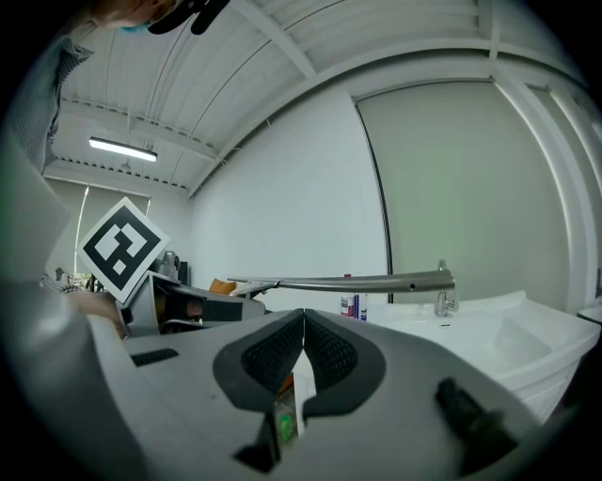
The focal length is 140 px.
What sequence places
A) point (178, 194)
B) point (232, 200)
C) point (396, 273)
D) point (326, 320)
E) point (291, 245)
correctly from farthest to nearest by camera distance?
point (178, 194), point (232, 200), point (291, 245), point (396, 273), point (326, 320)

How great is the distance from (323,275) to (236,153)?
2236 mm

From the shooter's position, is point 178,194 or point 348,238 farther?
point 178,194

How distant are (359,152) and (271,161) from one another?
0.922m

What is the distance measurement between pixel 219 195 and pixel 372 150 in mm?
2193

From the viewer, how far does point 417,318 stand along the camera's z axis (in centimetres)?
49.9

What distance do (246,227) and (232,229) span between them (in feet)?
1.057

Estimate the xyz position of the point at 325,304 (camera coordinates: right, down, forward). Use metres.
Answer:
(0.141, 0.412, 0.847)

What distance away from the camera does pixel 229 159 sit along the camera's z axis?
206.4cm

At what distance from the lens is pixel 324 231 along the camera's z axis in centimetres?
92.6

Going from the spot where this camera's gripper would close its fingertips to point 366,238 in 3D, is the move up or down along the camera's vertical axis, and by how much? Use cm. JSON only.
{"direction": "up", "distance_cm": 6.3}

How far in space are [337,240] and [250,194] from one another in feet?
3.750

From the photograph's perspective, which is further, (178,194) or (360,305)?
(178,194)

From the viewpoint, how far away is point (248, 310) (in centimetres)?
13.9

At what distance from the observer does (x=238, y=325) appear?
0.073m

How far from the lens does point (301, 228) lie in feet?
3.399

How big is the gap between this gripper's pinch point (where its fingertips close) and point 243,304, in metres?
0.065

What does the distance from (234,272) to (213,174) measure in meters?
2.210

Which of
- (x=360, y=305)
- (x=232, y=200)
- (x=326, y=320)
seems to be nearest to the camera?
(x=326, y=320)

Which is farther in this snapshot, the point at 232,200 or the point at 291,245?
the point at 232,200

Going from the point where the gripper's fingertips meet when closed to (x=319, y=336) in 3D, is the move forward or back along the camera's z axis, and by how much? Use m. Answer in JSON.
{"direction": "back", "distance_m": 0.025}

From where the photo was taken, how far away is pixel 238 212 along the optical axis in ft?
5.260

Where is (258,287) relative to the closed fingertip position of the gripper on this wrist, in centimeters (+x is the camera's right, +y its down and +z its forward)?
(-4.7, 0.4, 5.5)

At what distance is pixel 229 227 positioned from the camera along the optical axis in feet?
5.547

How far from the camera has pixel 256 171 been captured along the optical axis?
1.499 m

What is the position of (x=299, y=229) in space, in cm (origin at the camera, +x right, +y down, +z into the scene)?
(-3.0, -7.6, 104.5)

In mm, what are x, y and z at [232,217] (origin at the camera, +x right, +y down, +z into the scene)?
(-897, -284, 1677)
